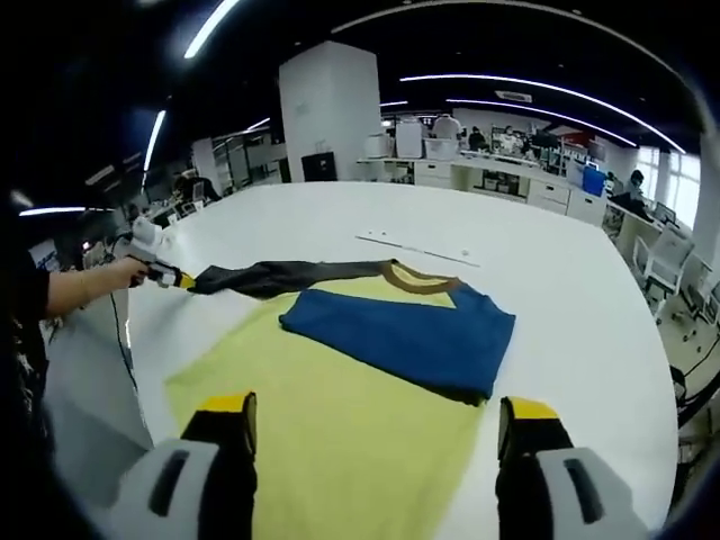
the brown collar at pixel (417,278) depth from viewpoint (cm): 39.3
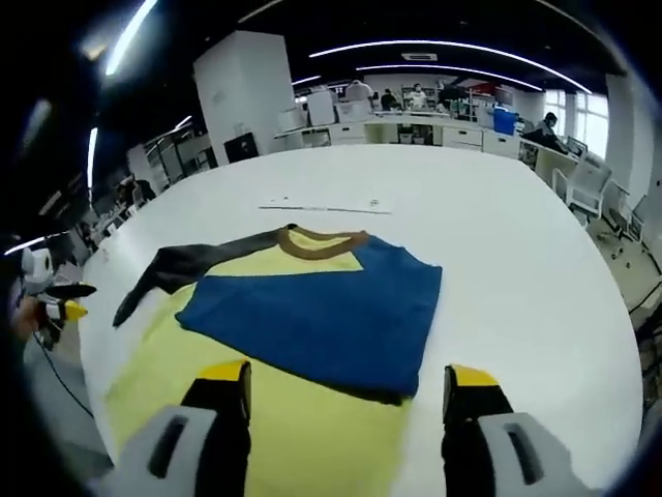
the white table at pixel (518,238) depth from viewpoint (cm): 26.1
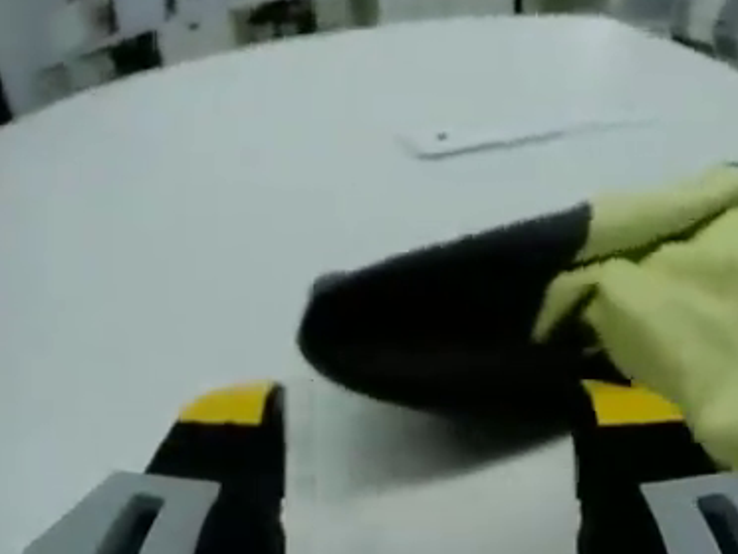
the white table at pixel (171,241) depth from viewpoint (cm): 29.2
